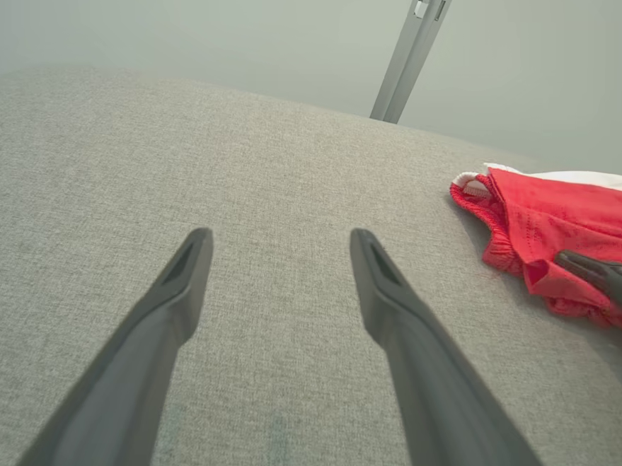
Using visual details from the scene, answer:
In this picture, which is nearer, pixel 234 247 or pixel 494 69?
pixel 234 247

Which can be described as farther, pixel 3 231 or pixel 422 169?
pixel 422 169

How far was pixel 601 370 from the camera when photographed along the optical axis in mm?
227

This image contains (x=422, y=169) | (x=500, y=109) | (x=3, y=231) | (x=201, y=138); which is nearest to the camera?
(x=3, y=231)

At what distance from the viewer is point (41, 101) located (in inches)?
11.69

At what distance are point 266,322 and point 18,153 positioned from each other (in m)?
0.23

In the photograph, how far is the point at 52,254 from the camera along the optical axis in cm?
18.0

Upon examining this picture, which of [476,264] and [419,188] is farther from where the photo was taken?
[419,188]

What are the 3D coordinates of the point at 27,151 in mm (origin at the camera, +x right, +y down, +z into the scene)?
(-217, -63, 236)

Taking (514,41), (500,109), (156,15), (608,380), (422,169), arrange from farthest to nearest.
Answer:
1. (500,109)
2. (514,41)
3. (156,15)
4. (422,169)
5. (608,380)

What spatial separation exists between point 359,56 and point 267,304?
0.65 metres

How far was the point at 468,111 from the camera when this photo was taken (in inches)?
30.78

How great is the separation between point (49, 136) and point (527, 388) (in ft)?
1.24

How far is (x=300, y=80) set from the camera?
28.40 inches

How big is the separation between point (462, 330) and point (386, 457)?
0.09m

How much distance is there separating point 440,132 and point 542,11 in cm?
27.6

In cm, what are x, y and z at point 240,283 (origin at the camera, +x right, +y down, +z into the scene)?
(-4.1, 3.0, 20.1)

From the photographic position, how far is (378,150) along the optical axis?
1.209 feet

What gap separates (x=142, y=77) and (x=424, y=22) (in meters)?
0.55

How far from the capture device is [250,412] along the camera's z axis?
159 mm

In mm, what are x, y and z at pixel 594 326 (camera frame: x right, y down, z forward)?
(191, 63, 251)

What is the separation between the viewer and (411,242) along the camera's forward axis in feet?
0.87

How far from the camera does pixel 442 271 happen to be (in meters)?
0.25
